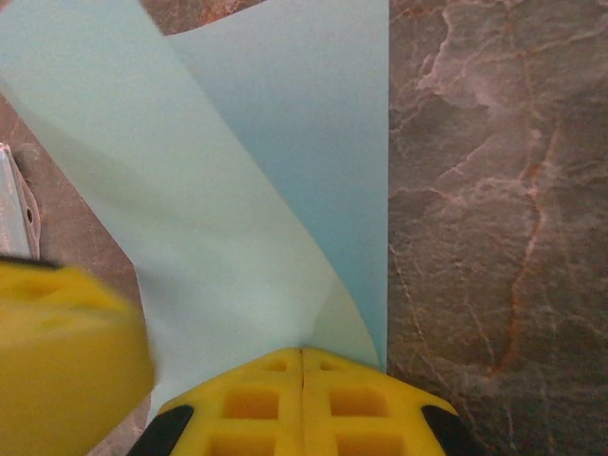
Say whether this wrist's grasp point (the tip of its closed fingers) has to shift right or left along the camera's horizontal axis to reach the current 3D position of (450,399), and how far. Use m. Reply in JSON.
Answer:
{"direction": "right", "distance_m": 0.030}

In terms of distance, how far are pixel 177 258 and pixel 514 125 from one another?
96 millimetres

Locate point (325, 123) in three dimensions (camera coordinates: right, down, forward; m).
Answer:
(0.004, -0.022, 0.080)

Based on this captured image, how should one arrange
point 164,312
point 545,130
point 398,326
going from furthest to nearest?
point 164,312 → point 398,326 → point 545,130

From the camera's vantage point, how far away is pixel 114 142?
0.413ft

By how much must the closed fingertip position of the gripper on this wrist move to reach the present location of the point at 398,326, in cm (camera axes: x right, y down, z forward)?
(2.0, -1.2, -0.9)

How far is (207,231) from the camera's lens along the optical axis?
10.4cm

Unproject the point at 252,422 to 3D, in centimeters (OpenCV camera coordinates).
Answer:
(-0.9, 3.2, 5.9)

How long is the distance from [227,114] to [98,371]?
0.06 metres

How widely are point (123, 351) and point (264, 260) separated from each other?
3.8 centimetres

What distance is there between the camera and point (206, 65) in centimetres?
9.6

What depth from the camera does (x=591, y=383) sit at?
0.06 meters

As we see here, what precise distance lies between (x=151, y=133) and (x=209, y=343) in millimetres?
66

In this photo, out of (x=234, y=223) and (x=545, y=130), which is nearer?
(x=545, y=130)

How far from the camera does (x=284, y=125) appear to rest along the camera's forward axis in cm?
8.6

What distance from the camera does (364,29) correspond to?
0.244ft

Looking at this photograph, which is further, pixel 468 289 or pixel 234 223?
pixel 234 223

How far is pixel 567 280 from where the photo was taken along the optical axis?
0.209 ft

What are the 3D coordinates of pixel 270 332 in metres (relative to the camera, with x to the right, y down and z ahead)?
(-0.010, 0.029, 0.098)

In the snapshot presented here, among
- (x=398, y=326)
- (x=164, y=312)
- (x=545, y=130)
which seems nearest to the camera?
(x=545, y=130)

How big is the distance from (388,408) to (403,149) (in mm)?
50

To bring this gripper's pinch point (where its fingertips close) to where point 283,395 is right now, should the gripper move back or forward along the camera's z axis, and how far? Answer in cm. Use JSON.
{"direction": "back", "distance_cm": 2.6}

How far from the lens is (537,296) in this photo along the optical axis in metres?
0.07

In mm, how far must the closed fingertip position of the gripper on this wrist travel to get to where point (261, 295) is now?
21

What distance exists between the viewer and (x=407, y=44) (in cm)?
7.4

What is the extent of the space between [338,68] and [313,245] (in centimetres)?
3.9

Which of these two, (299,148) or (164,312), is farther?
(164,312)
